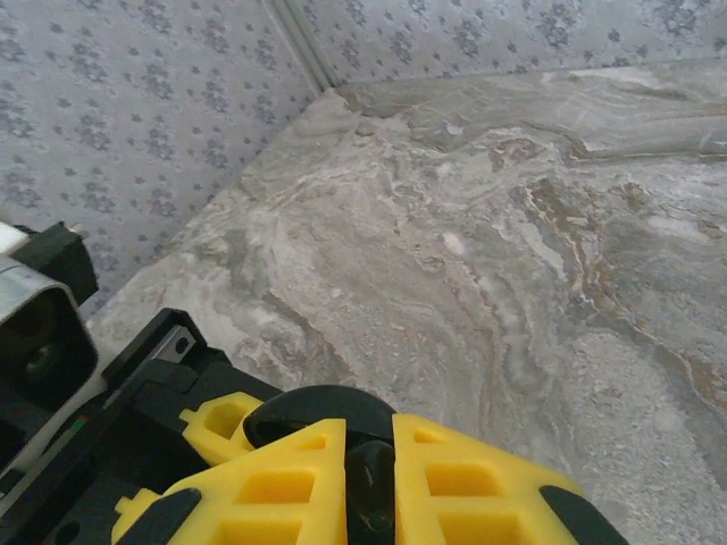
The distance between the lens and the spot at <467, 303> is 0.331 m.
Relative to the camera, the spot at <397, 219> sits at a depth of 0.436 m.
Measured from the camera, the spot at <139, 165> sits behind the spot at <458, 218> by 0.248 m.
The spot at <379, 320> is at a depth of 0.360 m.
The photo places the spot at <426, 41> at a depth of 0.604 m.
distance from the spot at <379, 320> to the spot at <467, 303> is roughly 0.072 m
